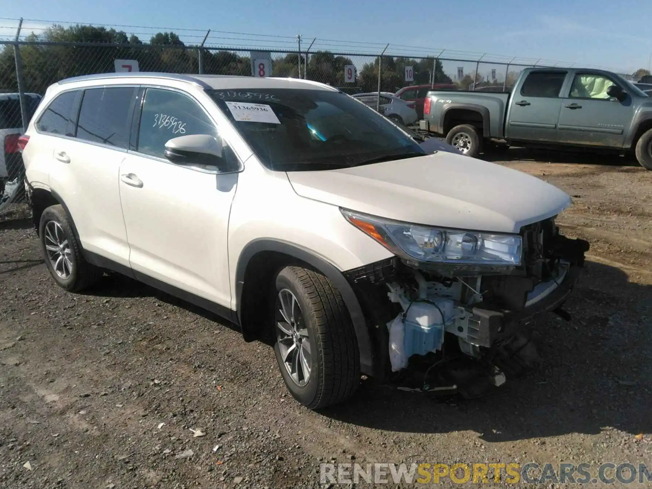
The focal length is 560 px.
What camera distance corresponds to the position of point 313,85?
4446 mm

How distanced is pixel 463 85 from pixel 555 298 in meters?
20.8

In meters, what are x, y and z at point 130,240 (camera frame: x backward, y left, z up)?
(-4.10, 1.42, 0.03)

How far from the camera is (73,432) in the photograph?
10.1 feet

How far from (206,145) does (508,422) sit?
2309mm

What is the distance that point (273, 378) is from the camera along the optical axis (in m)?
3.58

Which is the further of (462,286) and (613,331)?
(613,331)

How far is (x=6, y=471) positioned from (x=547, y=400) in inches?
115

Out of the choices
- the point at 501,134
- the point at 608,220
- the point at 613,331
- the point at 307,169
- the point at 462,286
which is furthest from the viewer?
the point at 501,134

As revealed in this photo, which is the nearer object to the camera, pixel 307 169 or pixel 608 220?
pixel 307 169

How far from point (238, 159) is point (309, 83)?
141 centimetres

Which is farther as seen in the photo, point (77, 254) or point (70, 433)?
point (77, 254)

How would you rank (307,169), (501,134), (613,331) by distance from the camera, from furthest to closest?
(501,134)
(613,331)
(307,169)

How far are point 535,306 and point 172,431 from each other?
6.73ft

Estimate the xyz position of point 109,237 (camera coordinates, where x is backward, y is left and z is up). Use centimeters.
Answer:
(-433, 167, 5)

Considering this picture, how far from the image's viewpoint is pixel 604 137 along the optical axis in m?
10.6

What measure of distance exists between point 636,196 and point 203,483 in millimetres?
7852

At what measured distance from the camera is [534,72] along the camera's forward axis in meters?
11.4

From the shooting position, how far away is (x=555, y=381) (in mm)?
3446

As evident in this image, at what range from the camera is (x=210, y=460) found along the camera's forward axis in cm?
281

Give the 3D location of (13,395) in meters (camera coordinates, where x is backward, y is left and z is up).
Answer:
(-3.46, 1.92, -0.93)

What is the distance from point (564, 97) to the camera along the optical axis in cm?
1095

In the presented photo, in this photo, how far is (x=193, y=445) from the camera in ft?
9.64
